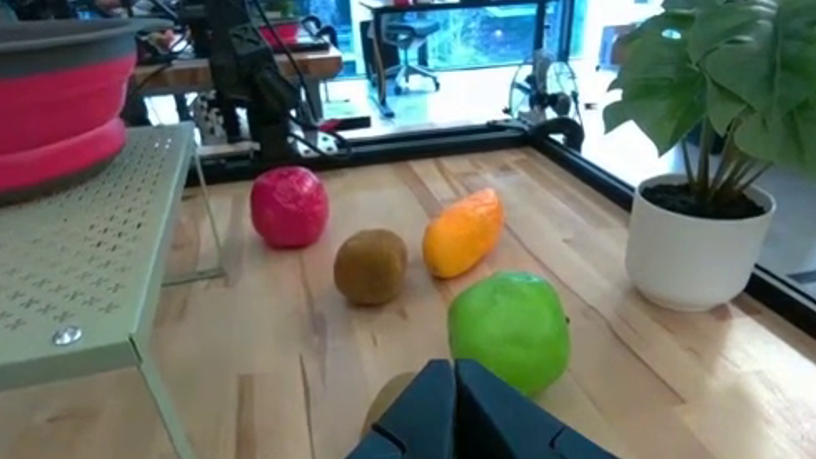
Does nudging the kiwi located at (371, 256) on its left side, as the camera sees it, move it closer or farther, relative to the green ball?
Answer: closer
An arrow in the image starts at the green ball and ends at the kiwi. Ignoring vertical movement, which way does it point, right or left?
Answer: left
